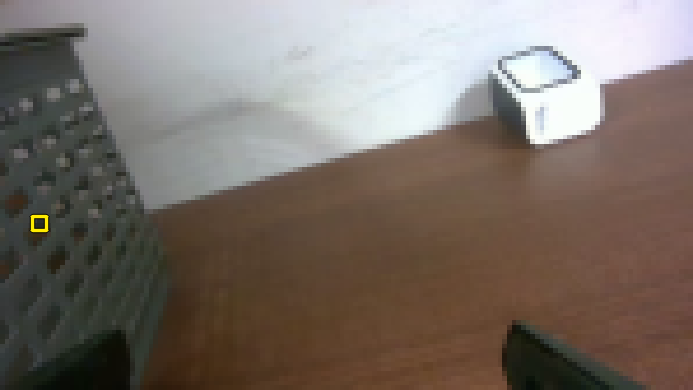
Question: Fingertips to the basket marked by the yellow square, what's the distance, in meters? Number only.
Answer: 0.268

